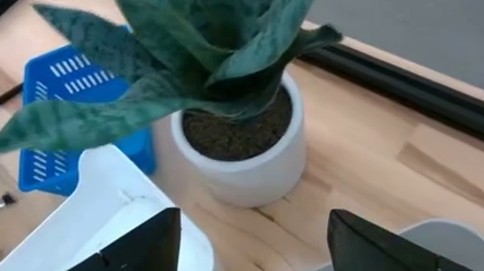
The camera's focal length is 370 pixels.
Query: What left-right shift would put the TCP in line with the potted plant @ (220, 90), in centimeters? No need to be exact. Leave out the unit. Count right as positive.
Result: -1
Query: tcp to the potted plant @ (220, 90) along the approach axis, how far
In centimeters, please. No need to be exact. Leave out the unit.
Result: 11
